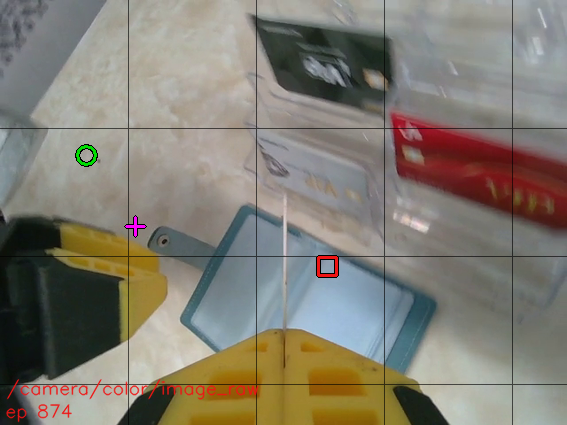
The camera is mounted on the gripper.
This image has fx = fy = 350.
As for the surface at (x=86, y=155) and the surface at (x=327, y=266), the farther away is the surface at (x=86, y=155).
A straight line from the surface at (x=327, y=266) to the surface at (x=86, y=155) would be 33 centimeters long.
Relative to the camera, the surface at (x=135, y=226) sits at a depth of 33 centimeters.
